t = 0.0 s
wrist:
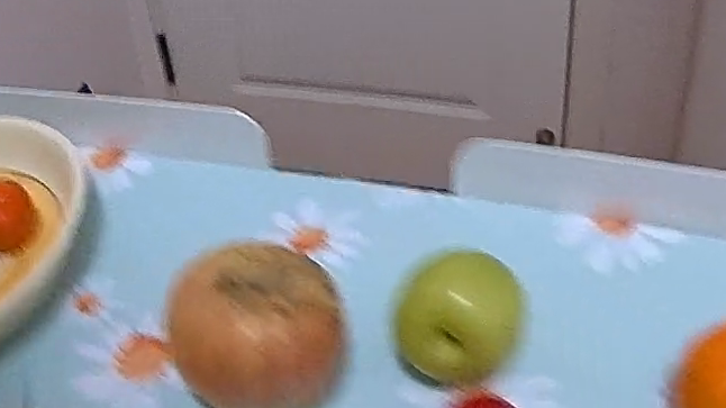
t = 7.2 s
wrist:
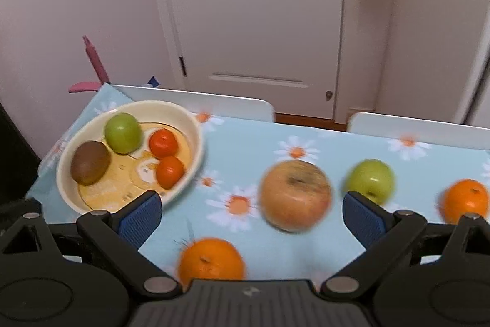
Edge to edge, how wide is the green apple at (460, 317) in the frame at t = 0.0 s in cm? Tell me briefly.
My estimate is 5.1 centimetres.
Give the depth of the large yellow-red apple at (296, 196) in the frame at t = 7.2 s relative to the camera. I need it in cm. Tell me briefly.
Roughly 27.2 centimetres.
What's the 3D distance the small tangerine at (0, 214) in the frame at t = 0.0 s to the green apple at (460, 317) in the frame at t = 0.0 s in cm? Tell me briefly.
~25.0 centimetres
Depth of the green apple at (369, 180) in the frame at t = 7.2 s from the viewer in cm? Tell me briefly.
Approximately 29.3 centimetres.
